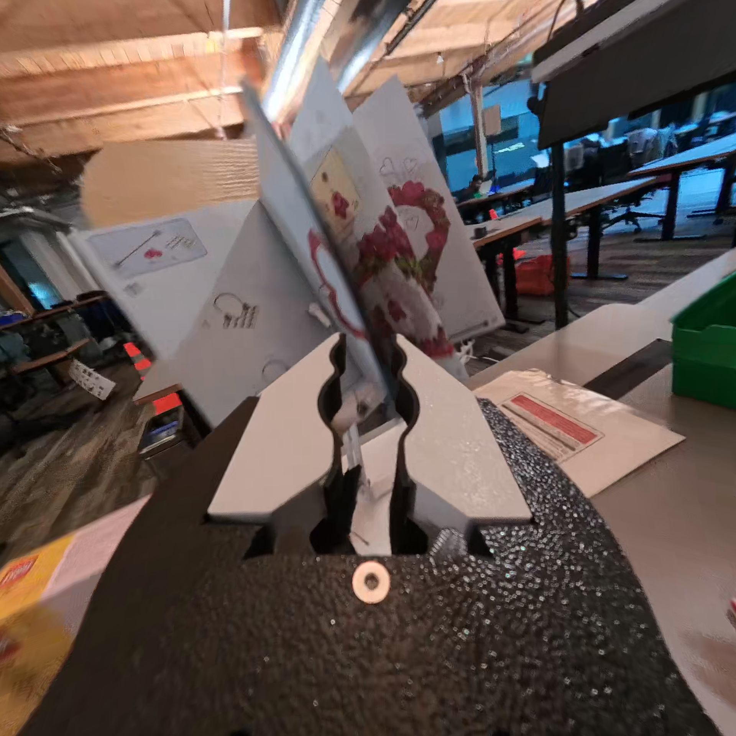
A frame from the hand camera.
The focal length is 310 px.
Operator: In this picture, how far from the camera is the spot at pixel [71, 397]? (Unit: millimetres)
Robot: Roughly 4132 mm.
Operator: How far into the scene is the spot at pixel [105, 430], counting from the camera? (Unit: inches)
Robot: Roughly 113.2 in.
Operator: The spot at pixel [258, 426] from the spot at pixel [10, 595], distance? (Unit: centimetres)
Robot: Roughly 28.4 cm.
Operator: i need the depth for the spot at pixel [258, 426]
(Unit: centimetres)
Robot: Roughly 8.4 cm.
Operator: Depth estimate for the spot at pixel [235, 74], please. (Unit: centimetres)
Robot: Roughly 425.9 cm.
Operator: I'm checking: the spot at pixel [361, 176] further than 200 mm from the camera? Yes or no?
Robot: No.
